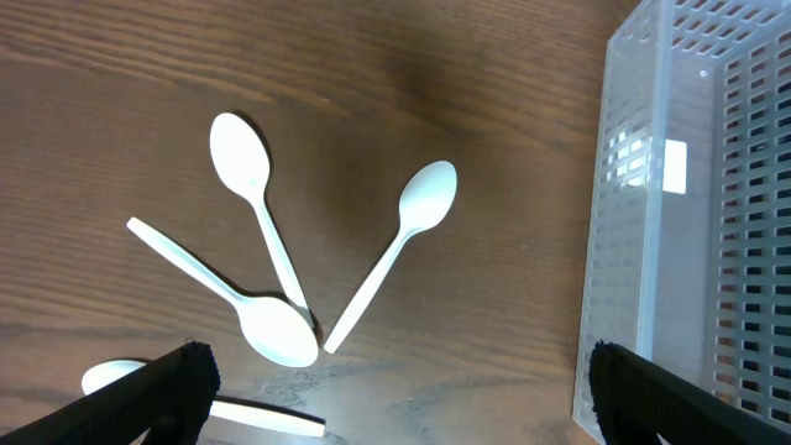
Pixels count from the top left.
Operator: Would rotating the camera to the left push the white handle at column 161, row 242 further from the centre of view?
Robot: no
Operator: If the photo were flipped horizontally, which side would the white handle be on, right or left?
Robot: right
